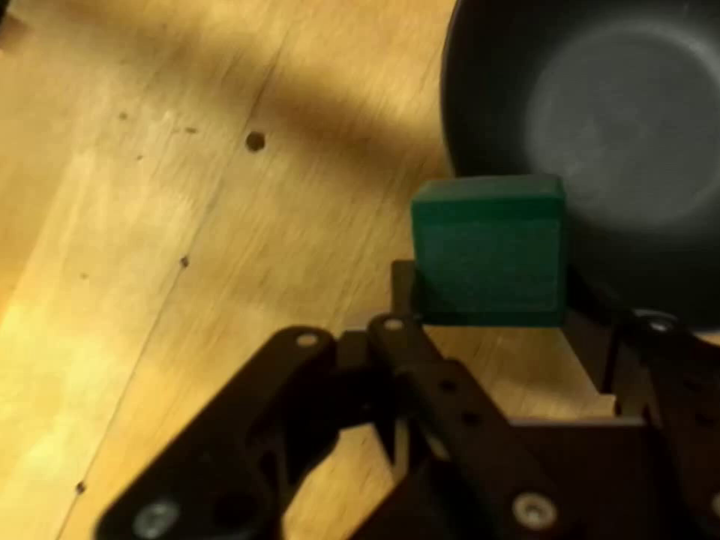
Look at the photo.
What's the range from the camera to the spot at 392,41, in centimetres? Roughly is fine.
28 centimeters
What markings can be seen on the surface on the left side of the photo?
It has wood grain, a few small dark holes or spots, and a thin dark line running diagonally.
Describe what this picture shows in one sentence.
A black gripper holds a green block next to a black bowl on a light wooden surface.
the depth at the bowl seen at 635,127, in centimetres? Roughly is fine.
24 centimeters
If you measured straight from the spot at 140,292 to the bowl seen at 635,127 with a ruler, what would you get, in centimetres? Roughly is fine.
26 centimeters
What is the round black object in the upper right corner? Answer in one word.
Bowl
